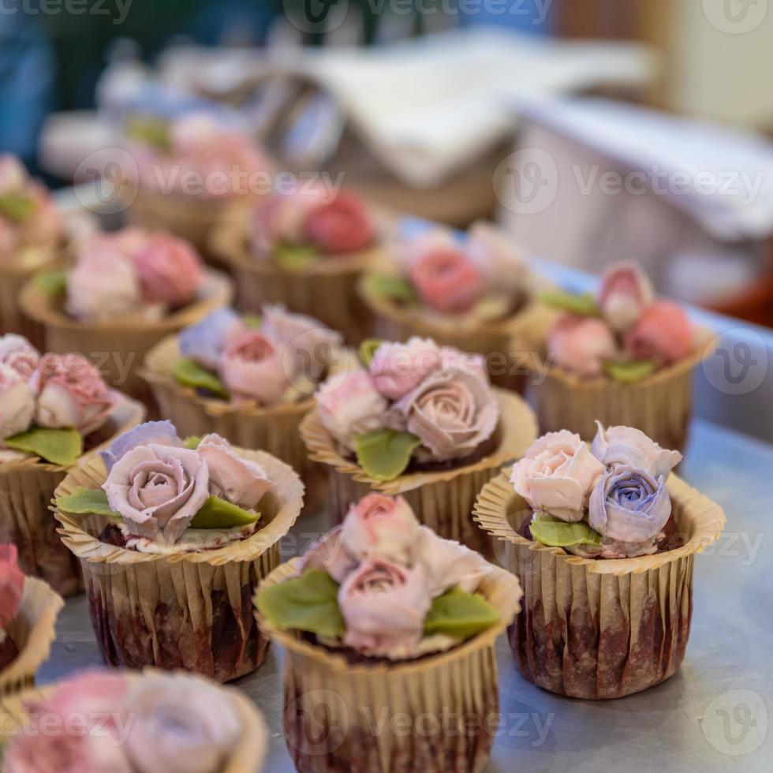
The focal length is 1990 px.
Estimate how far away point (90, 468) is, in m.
0.605
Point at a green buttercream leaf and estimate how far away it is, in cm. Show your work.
Location: (304, 604)
Edges: (254, 597), (341, 610)
Span in pixels = √((341 - 254)² + (610 - 597)²) = 88 px
Real span ≈ 2.4 cm
Depth = focal length × real span / span in pixels = 1990 × 2.4 / 88 = 54.3 cm
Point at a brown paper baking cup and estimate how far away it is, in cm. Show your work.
Location: (180, 586)
Edges: (89, 599), (279, 562)
Span in pixels = √((279 - 89)² + (599 - 562)²) = 194 px
Real span ≈ 5.7 cm
Depth = focal length × real span / span in pixels = 1990 × 5.7 / 194 = 58.5 cm
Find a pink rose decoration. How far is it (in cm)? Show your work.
Location: (450, 413)
Edges: (405, 419), (498, 406)
Span in pixels = √((498 - 405)² + (419 - 406)²) = 94 px
Real span ≈ 2.9 cm
Depth = focal length × real span / span in pixels = 1990 × 2.9 / 94 = 61.4 cm
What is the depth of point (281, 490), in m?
0.598
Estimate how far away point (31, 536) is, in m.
0.635
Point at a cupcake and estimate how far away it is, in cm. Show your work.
Location: (598, 560)
Edges: (598, 428), (606, 696)
Span in pixels = √((606 - 598)² + (696 - 428)²) = 268 px
Real span ≈ 7.8 cm
Depth = focal length × real span / span in pixels = 1990 × 7.8 / 268 = 57.9 cm
